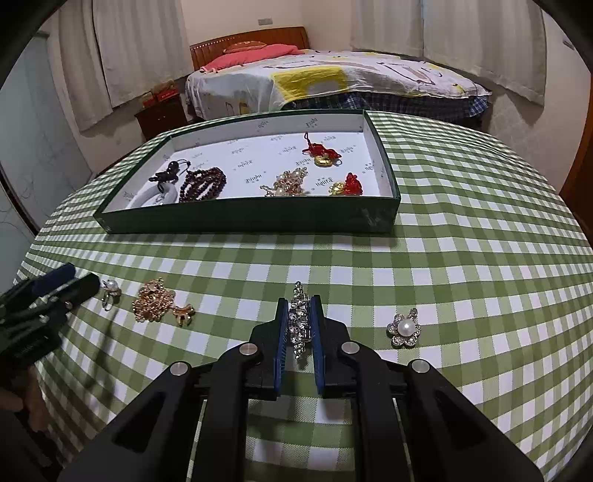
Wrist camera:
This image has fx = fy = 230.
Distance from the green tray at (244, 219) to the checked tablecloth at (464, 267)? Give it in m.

0.175 m

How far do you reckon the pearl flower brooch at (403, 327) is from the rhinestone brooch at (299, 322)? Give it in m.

0.060 m

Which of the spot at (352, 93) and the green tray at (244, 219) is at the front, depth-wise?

the green tray at (244, 219)

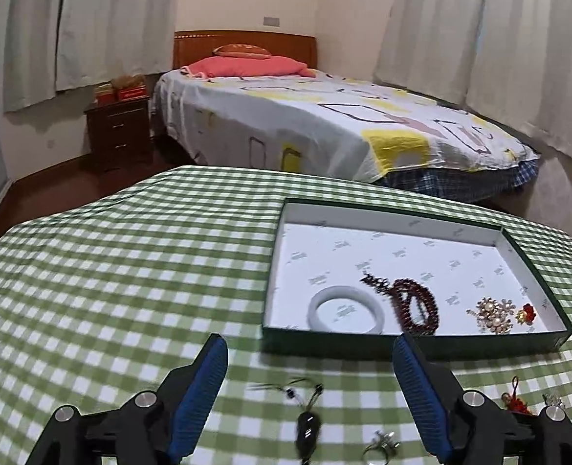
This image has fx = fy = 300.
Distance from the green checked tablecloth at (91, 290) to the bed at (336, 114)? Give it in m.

0.661 m

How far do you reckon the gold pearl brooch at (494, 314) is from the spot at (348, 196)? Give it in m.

0.322 m

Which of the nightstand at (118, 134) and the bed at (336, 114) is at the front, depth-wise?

the bed

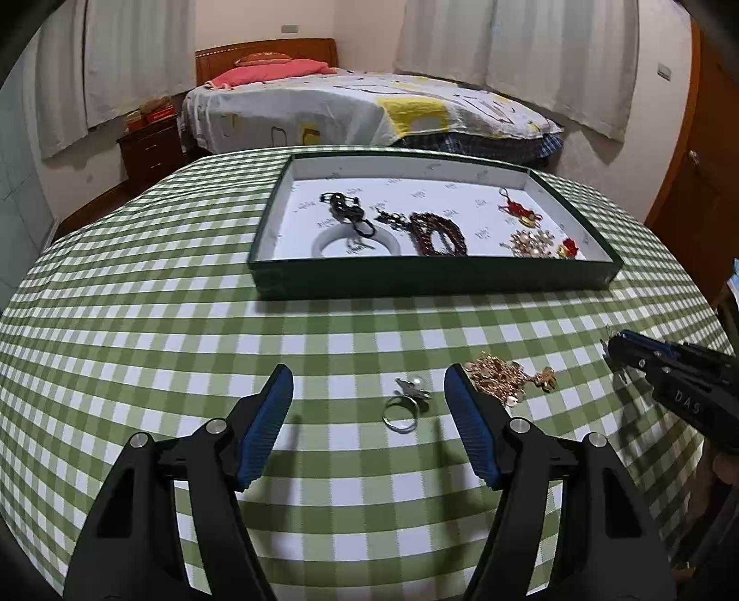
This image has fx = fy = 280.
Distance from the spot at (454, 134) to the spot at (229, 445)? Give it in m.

0.765 m

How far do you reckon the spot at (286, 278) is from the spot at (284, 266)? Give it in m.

0.011 m

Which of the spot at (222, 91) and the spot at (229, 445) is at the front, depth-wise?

the spot at (229, 445)

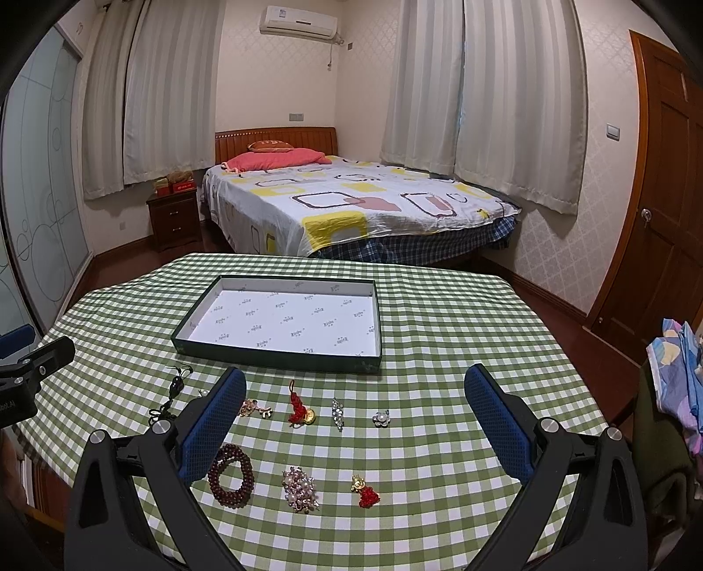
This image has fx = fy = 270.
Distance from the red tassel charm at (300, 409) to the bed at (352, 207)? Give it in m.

0.718 m

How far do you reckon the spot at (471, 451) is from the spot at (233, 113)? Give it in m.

2.932 m

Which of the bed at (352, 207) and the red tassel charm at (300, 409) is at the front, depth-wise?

the red tassel charm

